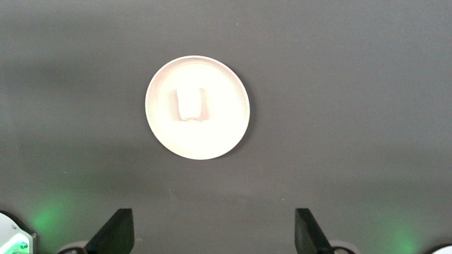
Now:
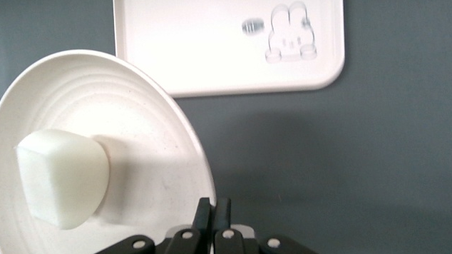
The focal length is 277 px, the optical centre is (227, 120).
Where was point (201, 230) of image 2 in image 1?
on the gripper
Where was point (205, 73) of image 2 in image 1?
out of view
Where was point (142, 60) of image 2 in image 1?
out of view
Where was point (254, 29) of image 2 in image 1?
out of view
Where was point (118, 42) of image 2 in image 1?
out of view
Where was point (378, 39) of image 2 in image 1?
out of view
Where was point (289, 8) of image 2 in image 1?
out of view
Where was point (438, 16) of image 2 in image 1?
out of view
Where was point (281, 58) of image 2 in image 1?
out of view
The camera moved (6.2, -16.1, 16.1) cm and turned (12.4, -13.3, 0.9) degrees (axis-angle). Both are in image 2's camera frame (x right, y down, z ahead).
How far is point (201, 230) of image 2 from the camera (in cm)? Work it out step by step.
Match in image 1: it moves with the camera, so can't triangulate
Depth by eye ≈ 12.8 cm
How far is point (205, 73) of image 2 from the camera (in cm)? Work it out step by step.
Match in image 1: out of view, so can't triangulate
Depth by eye ≈ 35.4 cm
